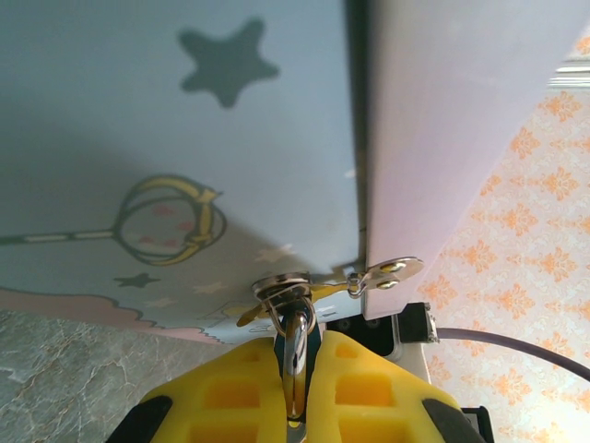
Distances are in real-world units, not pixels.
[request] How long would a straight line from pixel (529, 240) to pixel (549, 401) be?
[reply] 26 centimetres
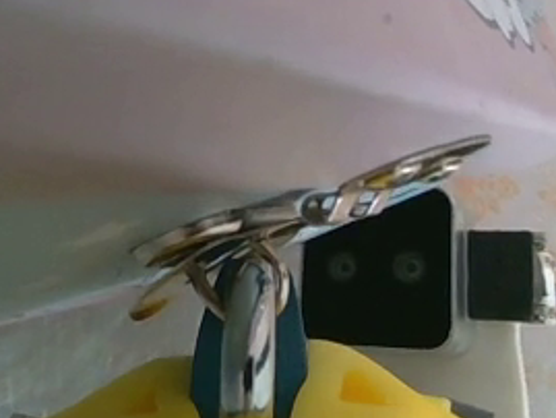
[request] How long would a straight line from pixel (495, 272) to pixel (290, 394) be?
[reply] 14 centimetres
